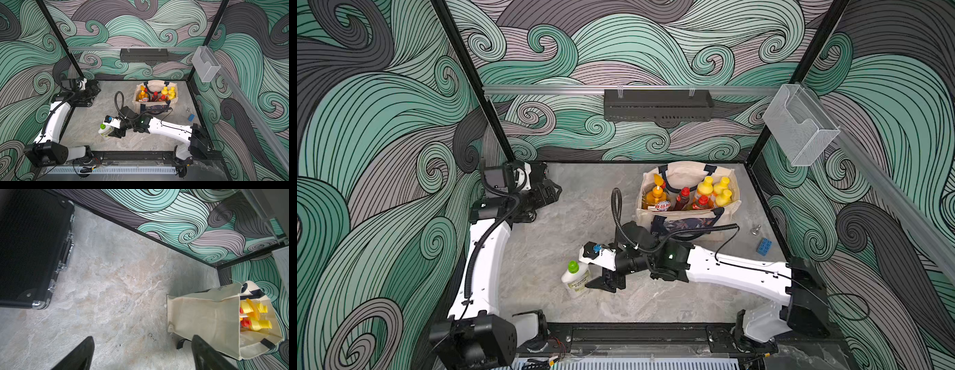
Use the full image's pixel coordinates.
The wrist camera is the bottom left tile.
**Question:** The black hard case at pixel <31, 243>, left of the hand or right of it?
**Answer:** Left

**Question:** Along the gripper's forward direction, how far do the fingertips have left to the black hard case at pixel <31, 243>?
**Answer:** 0.186 m

